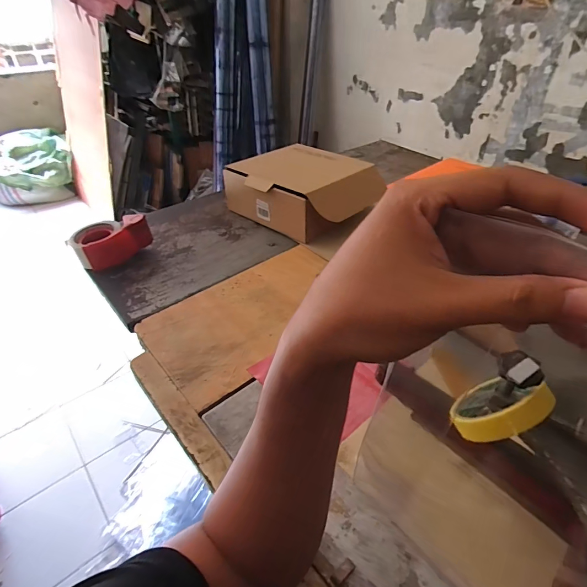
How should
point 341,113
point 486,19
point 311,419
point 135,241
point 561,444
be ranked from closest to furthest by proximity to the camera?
point 311,419 < point 561,444 < point 135,241 < point 486,19 < point 341,113

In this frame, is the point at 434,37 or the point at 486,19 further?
the point at 434,37

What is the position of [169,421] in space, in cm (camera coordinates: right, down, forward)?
(-16.6, 17.1, 50.8)

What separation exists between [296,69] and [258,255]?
1.768 meters

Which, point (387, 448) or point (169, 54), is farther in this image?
point (169, 54)

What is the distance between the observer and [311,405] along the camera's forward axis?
235 millimetres

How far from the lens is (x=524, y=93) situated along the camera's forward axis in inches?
57.38

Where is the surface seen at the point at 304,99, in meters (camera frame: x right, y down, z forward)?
(0.063, -1.087, 2.121)

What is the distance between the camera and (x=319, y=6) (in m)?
1.970

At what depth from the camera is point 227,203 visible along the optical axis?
943 millimetres

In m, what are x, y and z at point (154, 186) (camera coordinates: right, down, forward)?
(-0.939, -0.723, 2.556)

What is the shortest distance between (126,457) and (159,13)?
204.3 cm

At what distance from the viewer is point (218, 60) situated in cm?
191.0

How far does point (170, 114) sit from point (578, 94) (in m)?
2.028

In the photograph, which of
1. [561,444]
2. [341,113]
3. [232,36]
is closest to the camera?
[561,444]

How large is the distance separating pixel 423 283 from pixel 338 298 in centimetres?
4.1

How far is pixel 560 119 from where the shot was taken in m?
1.408

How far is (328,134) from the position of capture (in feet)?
7.487

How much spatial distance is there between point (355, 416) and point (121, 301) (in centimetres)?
44.7

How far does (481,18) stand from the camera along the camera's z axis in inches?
57.83

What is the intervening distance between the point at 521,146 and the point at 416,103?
21.20 inches

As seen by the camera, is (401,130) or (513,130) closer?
(513,130)

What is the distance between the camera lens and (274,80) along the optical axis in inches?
82.05
